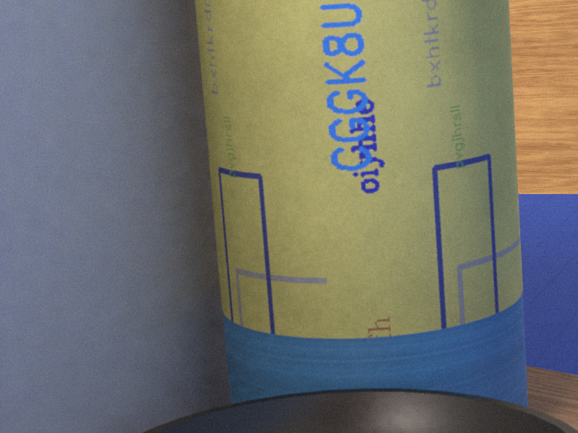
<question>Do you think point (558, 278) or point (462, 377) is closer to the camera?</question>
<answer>point (462, 377)</answer>
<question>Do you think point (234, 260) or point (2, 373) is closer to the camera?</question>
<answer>point (2, 373)</answer>
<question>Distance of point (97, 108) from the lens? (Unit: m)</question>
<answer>0.406 meters</answer>
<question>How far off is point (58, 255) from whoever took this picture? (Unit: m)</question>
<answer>0.387 meters</answer>
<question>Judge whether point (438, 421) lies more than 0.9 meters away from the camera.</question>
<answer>no</answer>
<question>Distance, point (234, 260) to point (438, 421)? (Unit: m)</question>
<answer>0.074 meters</answer>
